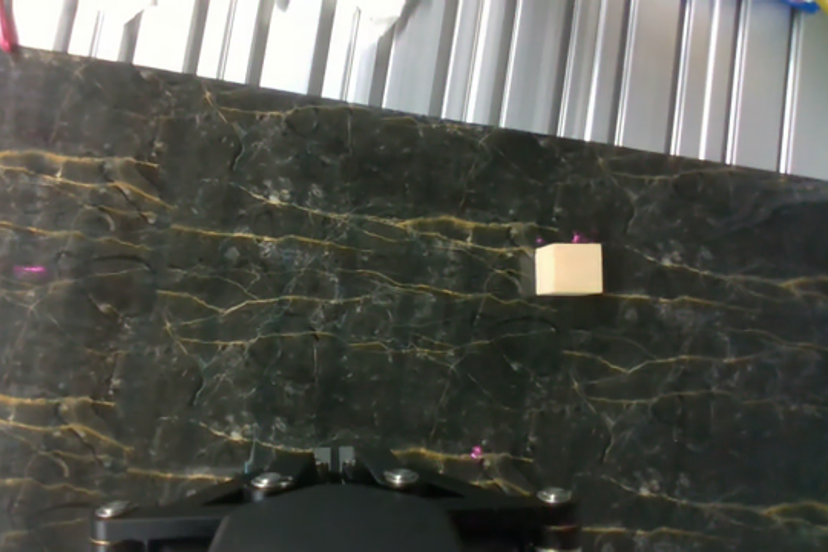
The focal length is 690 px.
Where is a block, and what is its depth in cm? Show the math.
Location: (566, 261)
Edges: (535, 269), (601, 269)
Span in the image = 601 - 535 = 66 px
Physical span ≈ 3.9 cm
Depth = focal length × physical span / span in the image = 690 × 3.9 / 66 = 40.8 cm
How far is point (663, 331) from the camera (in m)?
0.451
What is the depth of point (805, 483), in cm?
45.0
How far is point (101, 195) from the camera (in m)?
0.426
